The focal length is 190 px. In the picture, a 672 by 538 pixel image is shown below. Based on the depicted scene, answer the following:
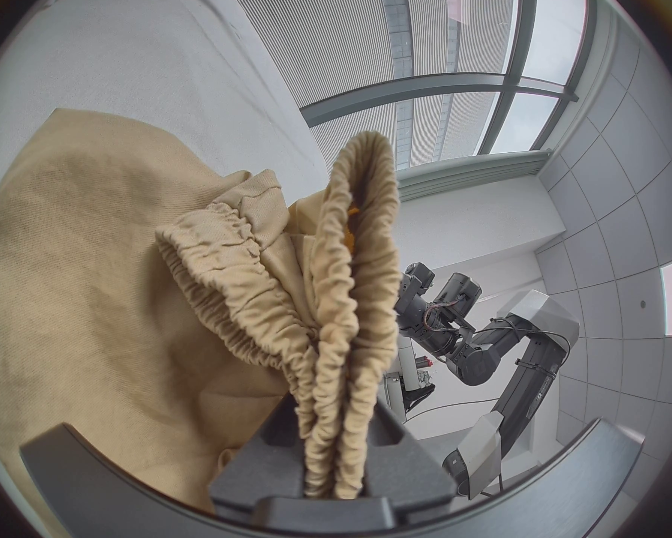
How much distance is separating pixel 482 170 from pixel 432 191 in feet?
1.856

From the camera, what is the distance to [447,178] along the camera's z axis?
164.8 centimetres

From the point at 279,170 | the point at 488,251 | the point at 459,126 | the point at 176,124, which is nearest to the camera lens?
the point at 176,124

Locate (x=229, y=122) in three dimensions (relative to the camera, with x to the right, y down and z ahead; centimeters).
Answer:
(-15.8, -22.2, 22.5)

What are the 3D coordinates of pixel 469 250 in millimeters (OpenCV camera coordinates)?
(1330, -182, 1716)

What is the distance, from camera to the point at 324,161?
50.45 inches

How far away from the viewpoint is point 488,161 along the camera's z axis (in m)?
1.440

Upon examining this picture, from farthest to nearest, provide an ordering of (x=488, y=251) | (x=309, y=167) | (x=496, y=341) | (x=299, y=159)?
(x=488, y=251), (x=309, y=167), (x=299, y=159), (x=496, y=341)

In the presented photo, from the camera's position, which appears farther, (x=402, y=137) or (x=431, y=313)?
(x=402, y=137)

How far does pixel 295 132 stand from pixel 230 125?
1.629 ft

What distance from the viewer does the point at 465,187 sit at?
71.27 inches

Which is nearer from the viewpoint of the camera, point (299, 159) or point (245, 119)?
point (245, 119)

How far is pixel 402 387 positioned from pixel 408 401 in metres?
0.204

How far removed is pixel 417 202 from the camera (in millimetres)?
1913

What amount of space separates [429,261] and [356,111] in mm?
1428

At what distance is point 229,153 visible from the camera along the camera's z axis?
0.719 ft

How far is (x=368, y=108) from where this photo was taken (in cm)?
99.4

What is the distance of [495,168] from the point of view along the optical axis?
5.002 feet

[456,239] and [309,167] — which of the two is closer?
[309,167]

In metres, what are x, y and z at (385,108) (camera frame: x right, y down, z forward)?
(0.334, -1.046, 1.031)

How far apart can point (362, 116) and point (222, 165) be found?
127.4 cm

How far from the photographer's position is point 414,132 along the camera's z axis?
1.251 meters

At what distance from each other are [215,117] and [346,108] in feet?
3.703
